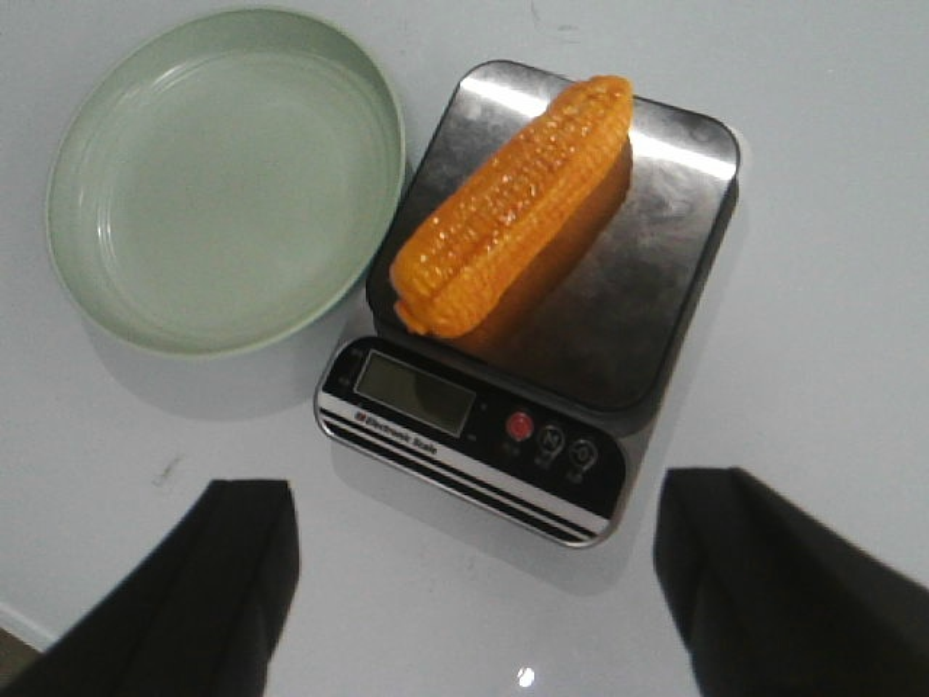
- Could you work out how the corn near (472, 247) must move to reach the scale near (530, 421), in terms of the camera's left/right, up/down and forward/back?
Options: right 2.6 cm; down 7.3 cm; forward 2.9 cm | left 2.6 cm; up 7.3 cm; forward 2.9 cm | left 2.6 cm; down 7.3 cm; forward 2.9 cm | right 2.6 cm; up 7.3 cm; forward 2.9 cm
- right 2.6 cm; down 7.3 cm; forward 2.9 cm
- Does the corn come in wider than 2.4 cm?
Options: No | Yes
- Yes
